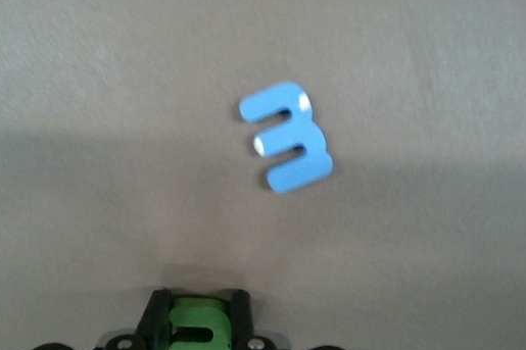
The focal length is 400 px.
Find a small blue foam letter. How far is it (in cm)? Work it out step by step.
Location: (297, 132)
Endpoints: (267, 88), (306, 184)
Size in the image = sqrt((306 - 267)^2 + (184 - 88)^2) = 104 px
Real size ≈ 3.6 cm
Depth = focal length * real size / size in the image = 400 * 3.6 / 104 = 13.8 cm
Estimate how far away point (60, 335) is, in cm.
16.3
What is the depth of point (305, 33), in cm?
14.1
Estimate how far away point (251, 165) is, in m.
0.149
